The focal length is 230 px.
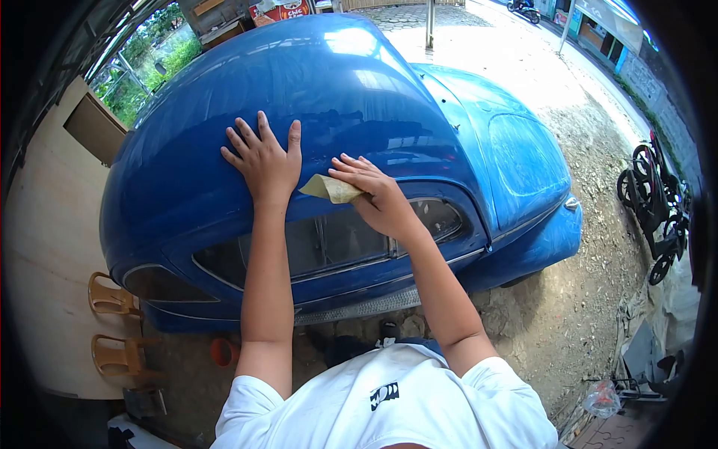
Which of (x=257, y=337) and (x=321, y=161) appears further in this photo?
(x=321, y=161)

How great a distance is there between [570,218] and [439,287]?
1.132m

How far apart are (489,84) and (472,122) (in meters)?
0.527

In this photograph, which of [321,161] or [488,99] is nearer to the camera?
[321,161]

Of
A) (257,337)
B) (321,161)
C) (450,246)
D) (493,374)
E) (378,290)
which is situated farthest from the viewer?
(378,290)

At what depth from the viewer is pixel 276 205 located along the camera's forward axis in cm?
33.1

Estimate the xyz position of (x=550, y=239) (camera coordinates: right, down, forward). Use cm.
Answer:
(95.4, 2.9, 83.0)

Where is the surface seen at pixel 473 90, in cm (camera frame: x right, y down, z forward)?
(58.0, -71.3, 87.5)

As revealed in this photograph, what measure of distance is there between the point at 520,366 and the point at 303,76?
6.357ft

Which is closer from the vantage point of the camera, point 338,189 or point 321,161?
point 338,189

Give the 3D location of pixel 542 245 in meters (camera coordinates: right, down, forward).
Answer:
(0.899, 0.058, 0.847)

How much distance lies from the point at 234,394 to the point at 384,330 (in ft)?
4.205

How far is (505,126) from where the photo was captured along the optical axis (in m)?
0.801

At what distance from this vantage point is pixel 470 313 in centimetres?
35.5

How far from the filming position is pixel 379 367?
13.55 inches

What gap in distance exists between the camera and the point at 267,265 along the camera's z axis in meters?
0.329

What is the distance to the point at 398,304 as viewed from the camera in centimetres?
130.4

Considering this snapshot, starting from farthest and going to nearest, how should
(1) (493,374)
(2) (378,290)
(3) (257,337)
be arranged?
1. (2) (378,290)
2. (3) (257,337)
3. (1) (493,374)

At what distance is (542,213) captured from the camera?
2.542 feet

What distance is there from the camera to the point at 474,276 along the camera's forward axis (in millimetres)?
1203

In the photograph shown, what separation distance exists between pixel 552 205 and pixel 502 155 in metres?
0.372

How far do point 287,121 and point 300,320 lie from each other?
4.075ft

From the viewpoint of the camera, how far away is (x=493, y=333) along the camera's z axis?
4.139 feet
